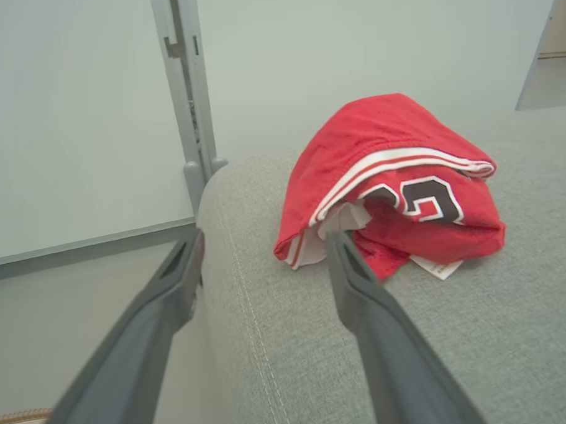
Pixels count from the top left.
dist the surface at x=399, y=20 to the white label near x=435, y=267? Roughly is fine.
Approximately 71 cm
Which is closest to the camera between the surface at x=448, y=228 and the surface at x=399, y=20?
The surface at x=448, y=228
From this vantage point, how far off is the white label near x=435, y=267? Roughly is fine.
Approximately 25 cm
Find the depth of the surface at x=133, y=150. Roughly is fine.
Approximately 67 cm
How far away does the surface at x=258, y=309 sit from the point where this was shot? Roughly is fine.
Approximately 26 cm
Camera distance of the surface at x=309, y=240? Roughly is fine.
Approximately 26 cm
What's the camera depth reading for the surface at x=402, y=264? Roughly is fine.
Approximately 25 cm
